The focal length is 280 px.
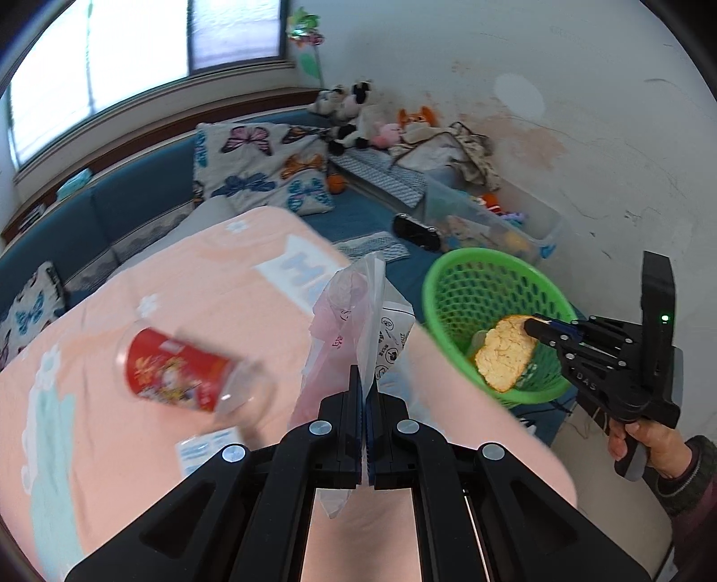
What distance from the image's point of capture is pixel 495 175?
0.778 m

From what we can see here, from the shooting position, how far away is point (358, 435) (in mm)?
79

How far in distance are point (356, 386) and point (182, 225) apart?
1.001 m

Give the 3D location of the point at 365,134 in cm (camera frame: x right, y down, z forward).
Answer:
(3.5, -73.5, 102.3)

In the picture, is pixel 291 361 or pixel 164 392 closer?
pixel 164 392

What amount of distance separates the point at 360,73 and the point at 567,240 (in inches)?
47.28

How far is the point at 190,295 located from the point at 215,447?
239 millimetres

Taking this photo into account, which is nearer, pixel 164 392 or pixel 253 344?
pixel 164 392

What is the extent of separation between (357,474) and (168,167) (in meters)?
1.200

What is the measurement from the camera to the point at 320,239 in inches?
16.99

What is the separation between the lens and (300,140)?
1.004 metres

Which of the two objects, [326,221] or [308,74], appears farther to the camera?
[308,74]

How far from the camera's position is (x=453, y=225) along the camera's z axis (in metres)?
0.796

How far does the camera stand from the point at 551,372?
13.38 inches

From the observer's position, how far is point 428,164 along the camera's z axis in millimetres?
886

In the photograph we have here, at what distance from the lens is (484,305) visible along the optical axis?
0.490m

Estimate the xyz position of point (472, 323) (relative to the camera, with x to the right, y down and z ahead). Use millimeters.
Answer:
(233, 37, 526)

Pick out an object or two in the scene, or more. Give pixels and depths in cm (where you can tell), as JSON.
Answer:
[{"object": "pink cloth", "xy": [188, 278], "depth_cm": 36.3}, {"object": "green basket", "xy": [466, 278], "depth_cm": 44.6}, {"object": "red label", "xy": [179, 374], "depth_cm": 20.1}, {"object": "peel", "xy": [504, 354], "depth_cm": 25.5}, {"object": "clear plastic wrapper", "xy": [354, 309]}]
